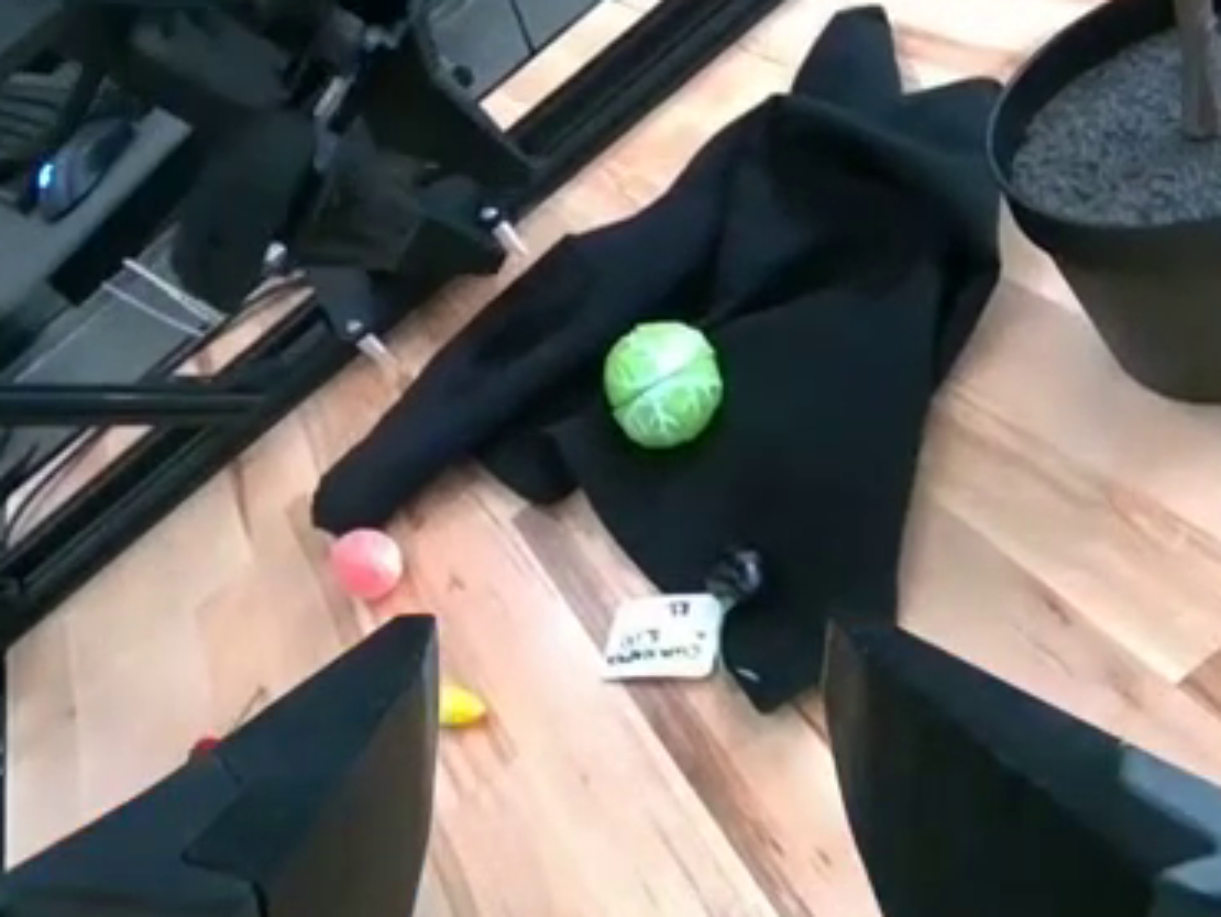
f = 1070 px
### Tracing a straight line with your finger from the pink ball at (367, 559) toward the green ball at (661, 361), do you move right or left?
right

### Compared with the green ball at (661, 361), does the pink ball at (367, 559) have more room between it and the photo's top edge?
yes

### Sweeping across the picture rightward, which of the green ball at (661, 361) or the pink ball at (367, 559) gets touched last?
the green ball

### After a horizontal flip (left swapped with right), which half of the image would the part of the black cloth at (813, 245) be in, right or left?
left

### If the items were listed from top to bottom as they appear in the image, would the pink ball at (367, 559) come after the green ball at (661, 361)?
yes

